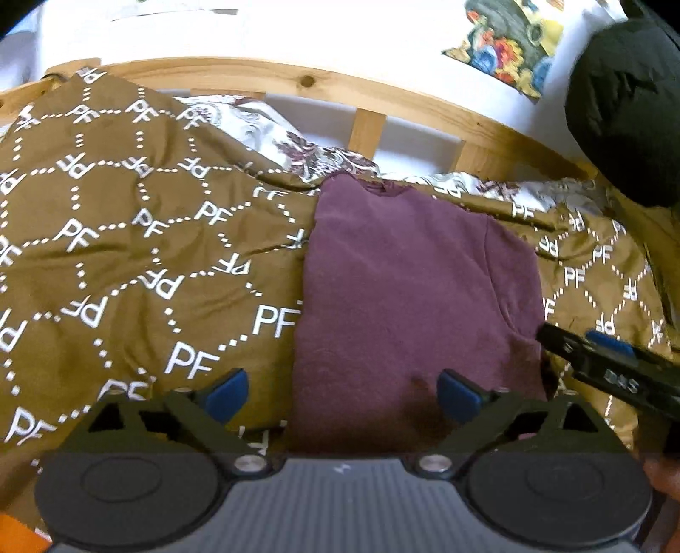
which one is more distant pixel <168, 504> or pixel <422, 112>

pixel <422, 112>

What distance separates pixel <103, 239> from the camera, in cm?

20 cm

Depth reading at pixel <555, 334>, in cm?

16 cm

